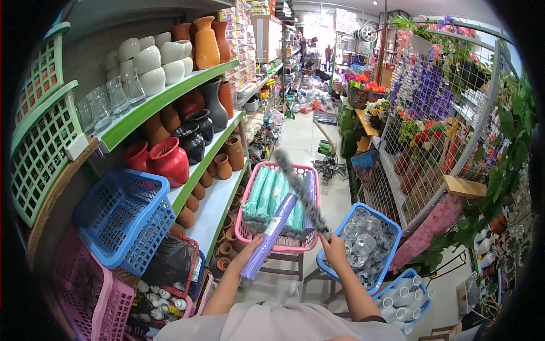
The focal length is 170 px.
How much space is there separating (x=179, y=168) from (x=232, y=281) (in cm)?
41.2

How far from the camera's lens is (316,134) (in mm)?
2795

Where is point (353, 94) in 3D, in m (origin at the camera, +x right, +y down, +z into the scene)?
(0.948, -0.923, 1.857)

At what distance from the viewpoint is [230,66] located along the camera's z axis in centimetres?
78.0

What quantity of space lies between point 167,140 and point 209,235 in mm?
560

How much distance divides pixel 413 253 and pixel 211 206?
1219mm

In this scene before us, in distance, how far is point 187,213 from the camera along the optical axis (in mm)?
837

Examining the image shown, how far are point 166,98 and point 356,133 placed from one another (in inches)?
99.25

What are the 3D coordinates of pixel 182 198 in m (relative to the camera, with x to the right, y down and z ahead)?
(-0.349, 0.112, 0.575)

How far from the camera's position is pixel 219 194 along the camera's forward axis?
3.578ft

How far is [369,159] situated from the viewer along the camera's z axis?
54.40 inches

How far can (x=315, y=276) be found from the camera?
1.056 metres

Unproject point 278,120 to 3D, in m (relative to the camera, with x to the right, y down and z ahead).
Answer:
(0.034, -0.665, 2.317)

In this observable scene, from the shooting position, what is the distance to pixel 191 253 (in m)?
0.637

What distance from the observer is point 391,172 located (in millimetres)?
1121

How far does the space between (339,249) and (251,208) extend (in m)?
0.384

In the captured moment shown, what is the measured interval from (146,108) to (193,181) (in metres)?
0.371

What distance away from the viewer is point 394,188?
1001 mm
